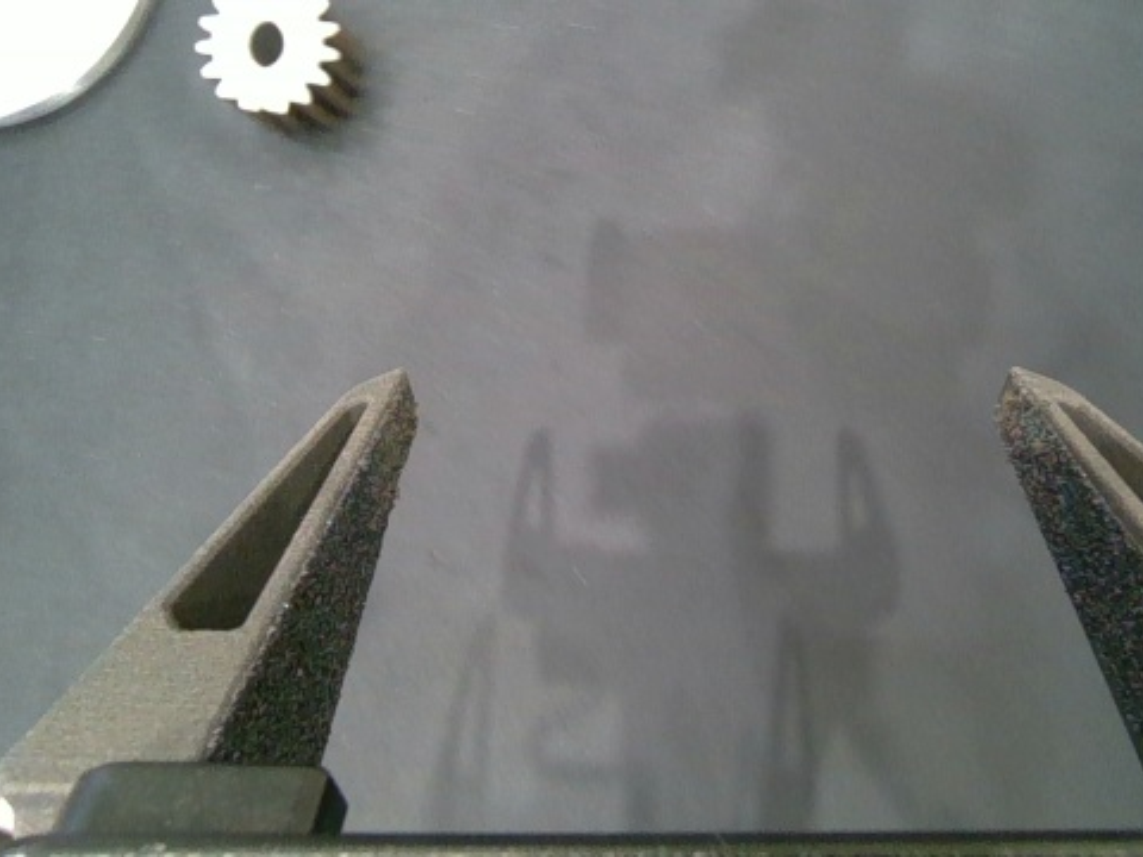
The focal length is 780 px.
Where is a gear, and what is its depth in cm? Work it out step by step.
Location: (282, 67)
Edges: (205, 65), (360, 65)
Apparent span = 360 - 205 = 155 px
Real span: about 4.6 cm
Distance = focal length * real span / apparent span = 780 * 4.6 / 155 = 23.1 cm
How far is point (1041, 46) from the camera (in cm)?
24.9
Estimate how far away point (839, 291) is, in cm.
25.5
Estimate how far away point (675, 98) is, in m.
0.257
